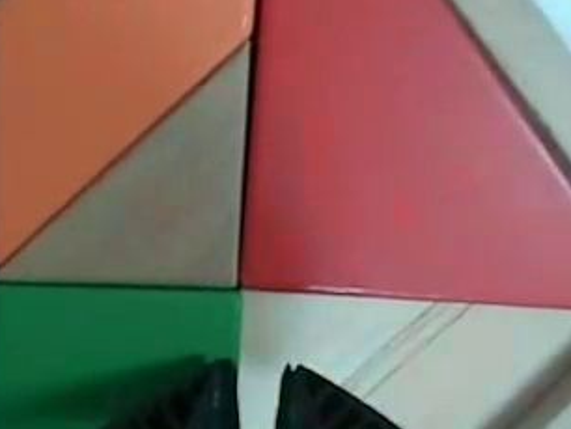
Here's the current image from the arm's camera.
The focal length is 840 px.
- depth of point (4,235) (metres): 0.12
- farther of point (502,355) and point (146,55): point (502,355)
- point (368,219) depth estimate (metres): 0.13
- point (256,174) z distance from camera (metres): 0.12
